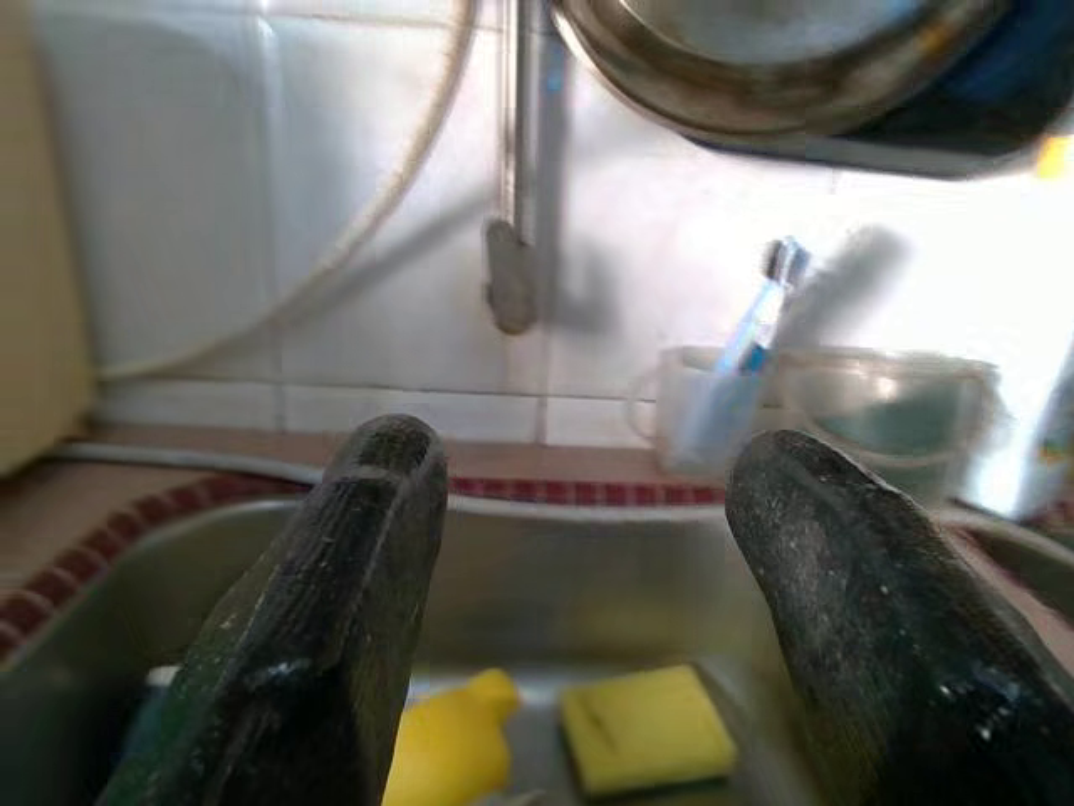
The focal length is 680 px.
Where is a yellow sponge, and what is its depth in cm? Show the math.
Position in the image: (643, 731)
Opposite edges: (569, 744), (718, 718)
Apparent span = sqrt((718 - 569)^2 + (744 - 718)^2) = 151 px
True span: about 9.6 cm
Distance from the camera = focal length * true span / apparent span = 680 * 9.6 / 151 = 43.2 cm
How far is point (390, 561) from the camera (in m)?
0.071
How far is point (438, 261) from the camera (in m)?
0.462
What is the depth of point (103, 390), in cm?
47.1
